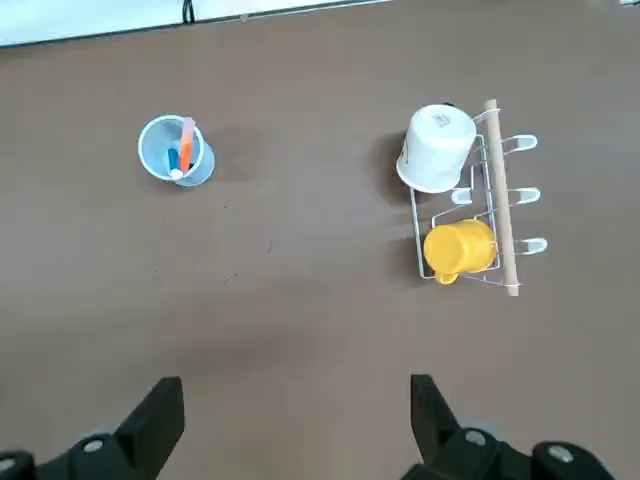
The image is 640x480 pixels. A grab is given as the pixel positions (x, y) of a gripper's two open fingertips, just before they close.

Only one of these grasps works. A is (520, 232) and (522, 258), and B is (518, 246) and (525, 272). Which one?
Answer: A

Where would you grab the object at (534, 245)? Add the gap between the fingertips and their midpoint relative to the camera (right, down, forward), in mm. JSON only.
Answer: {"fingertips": [[522, 231], [524, 258]], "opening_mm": 39, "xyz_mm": [281, 5, 536]}

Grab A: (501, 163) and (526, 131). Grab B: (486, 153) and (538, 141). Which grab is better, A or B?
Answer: A

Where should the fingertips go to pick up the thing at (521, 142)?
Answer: [[511, 161], [512, 133]]

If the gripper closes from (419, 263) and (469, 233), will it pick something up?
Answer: No

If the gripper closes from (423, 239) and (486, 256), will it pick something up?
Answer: No

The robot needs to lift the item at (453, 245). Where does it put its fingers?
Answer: [[454, 214], [455, 281]]

